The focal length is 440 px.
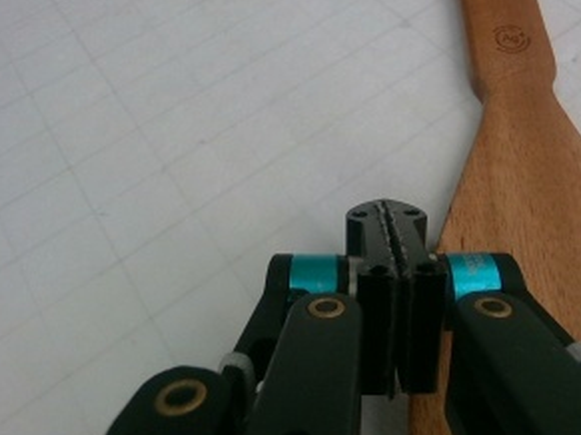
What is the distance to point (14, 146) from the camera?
15.1 centimetres

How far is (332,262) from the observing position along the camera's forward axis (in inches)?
3.08

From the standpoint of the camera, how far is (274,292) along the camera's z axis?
0.254ft

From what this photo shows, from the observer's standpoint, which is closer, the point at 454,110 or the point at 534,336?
the point at 534,336

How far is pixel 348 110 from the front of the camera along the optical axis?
136 millimetres

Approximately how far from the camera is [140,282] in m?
0.12

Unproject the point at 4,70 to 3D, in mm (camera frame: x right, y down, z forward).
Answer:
(-102, -53, 168)

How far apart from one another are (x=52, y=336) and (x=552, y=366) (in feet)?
0.38

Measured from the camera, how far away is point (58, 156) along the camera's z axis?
0.15 m

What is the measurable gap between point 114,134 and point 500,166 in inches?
4.67

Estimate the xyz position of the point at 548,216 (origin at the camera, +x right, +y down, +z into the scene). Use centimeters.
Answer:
(6.5, 0.0, 10.4)

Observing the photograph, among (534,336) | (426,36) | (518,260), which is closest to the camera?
(534,336)

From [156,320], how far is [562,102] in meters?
0.13

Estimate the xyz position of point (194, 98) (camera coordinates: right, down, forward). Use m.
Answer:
(-0.031, -0.039, 0.148)

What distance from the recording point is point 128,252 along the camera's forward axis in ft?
0.41

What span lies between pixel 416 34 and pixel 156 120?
9.2 centimetres

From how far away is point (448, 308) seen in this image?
0.238 ft

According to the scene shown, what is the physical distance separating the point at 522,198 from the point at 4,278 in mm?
143

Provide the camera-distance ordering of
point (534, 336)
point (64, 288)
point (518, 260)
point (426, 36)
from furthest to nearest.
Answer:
point (426, 36), point (64, 288), point (518, 260), point (534, 336)

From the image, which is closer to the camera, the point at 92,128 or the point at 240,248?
the point at 240,248

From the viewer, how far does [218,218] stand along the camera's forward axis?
0.13 meters

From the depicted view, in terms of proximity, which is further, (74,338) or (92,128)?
(92,128)
